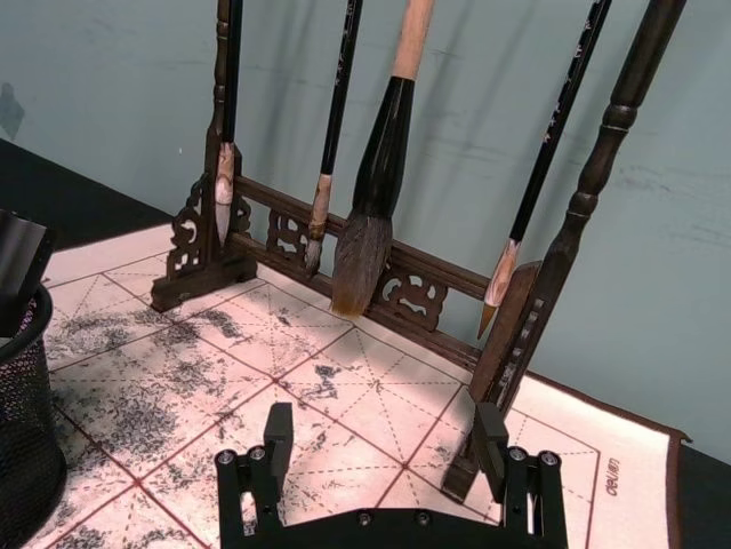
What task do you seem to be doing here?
I seem to be reaching toward a rack of hanging brushes, perhaps to take one or hang one up.

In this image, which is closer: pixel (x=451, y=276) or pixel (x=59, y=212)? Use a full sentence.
Of pixel (x=59, y=212) and pixel (x=451, y=276), the one nearer the lens is pixel (x=451, y=276).

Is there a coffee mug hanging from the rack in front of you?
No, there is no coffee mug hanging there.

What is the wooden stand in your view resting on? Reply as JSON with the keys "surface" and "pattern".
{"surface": "pale cloth-like mat", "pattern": "grid of reddish lines with dark smudges"}

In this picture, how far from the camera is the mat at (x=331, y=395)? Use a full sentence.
The mat at (x=331, y=395) has a depth from the camera of 30.3 cm.

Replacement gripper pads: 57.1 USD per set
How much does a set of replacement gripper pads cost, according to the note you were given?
57.1 USD

